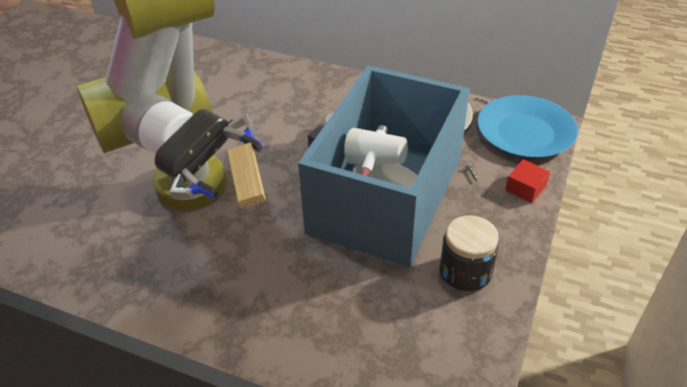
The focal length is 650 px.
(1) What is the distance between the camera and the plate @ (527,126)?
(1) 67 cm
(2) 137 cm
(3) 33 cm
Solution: (2)
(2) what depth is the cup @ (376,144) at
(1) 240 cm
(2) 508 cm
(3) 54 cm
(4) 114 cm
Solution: (4)
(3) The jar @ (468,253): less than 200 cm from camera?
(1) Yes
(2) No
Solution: (1)
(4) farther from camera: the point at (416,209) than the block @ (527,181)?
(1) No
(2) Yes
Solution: (1)
